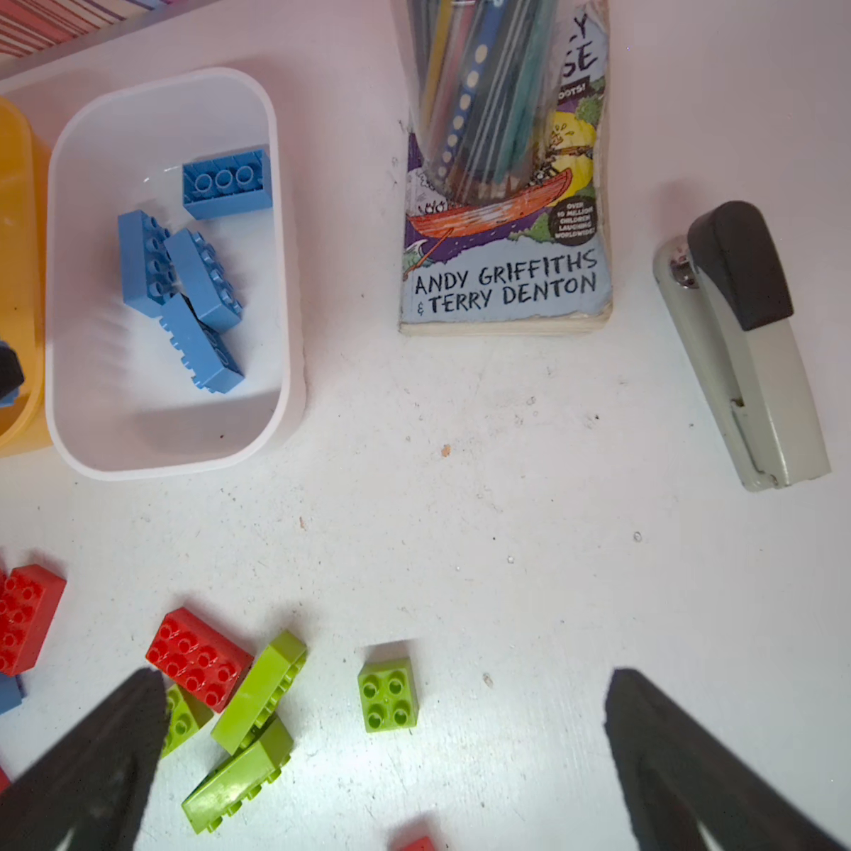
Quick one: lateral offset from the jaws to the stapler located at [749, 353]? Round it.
20cm right
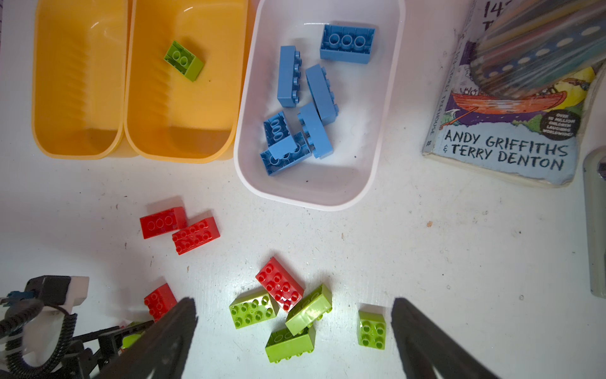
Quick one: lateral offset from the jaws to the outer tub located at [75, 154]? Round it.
31cm left
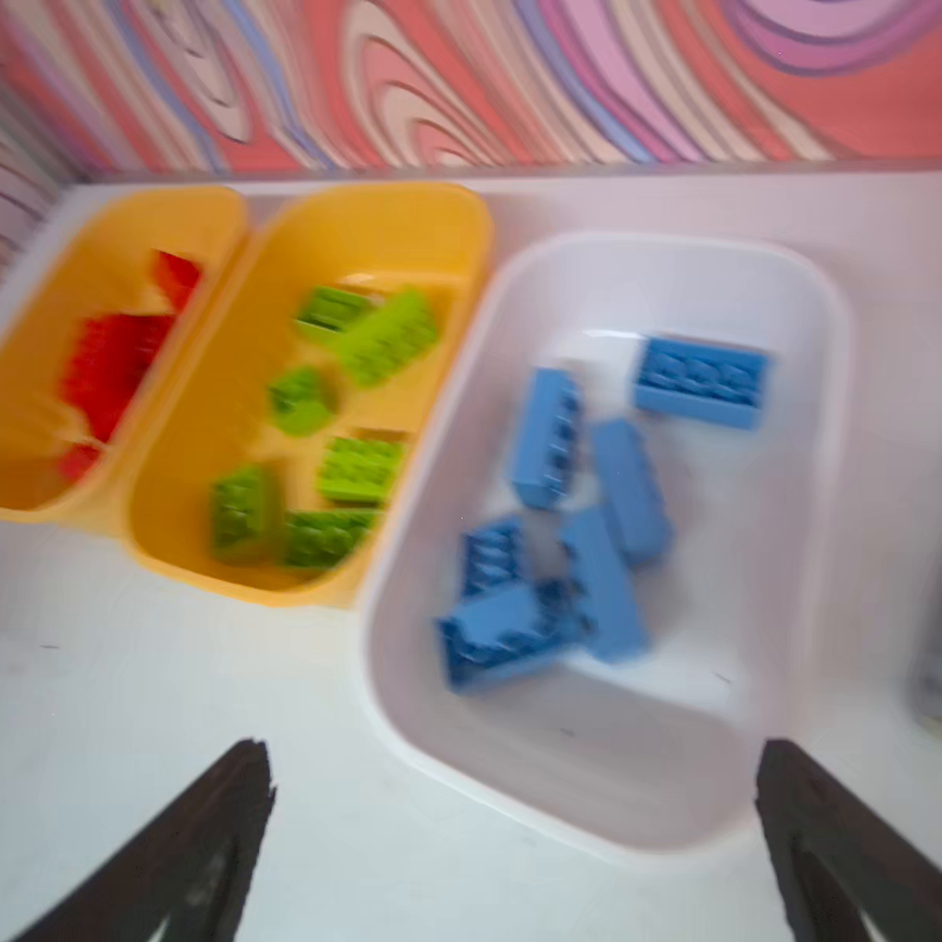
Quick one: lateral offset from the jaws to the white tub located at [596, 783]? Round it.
4cm right
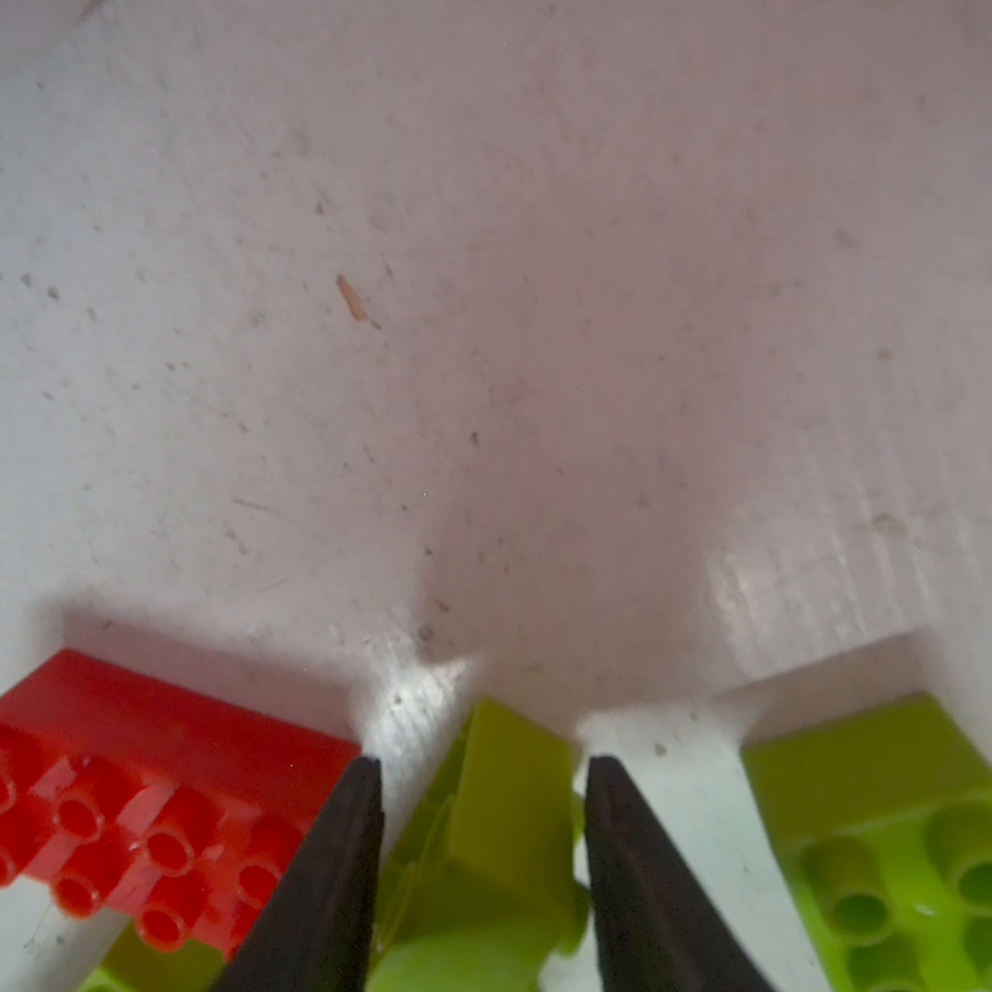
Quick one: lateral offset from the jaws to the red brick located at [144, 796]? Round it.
6cm left
